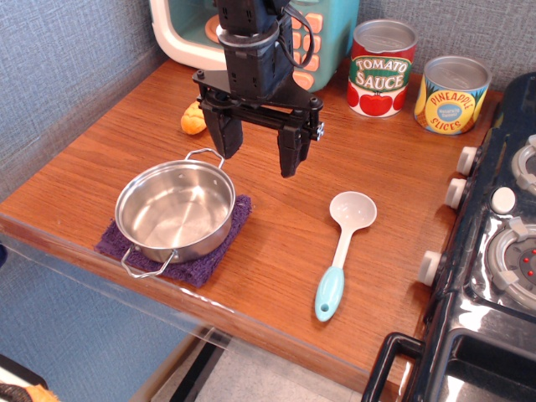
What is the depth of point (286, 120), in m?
0.356
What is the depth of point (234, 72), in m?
0.339
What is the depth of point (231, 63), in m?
0.335
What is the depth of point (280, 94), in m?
0.347
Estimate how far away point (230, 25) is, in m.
0.313
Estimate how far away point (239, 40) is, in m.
0.312
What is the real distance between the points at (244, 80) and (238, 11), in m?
0.049
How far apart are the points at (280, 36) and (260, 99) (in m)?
0.042
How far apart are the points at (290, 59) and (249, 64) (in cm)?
4.3
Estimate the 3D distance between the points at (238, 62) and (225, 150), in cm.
8.6
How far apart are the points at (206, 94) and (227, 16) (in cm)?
8.2
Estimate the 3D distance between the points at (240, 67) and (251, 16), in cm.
3.8
